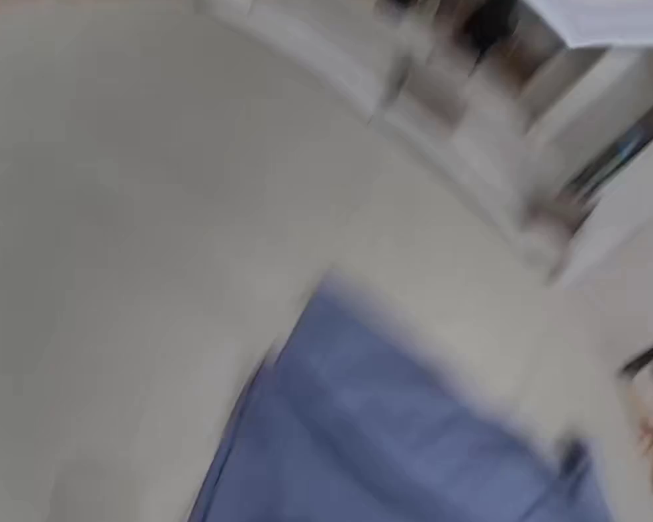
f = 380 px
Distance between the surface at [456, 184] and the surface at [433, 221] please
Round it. About 1.3 m.
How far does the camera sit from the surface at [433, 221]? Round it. About 0.7 m.
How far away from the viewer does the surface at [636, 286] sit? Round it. About 1.7 m.
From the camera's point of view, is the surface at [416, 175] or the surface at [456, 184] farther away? The surface at [456, 184].
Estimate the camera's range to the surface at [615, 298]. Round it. About 1.7 m.
